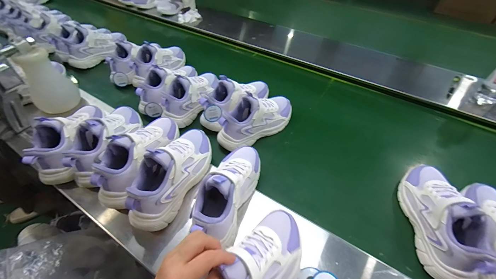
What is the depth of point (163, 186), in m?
0.418
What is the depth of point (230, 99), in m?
0.626
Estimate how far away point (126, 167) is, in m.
0.451
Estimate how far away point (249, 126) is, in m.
0.573
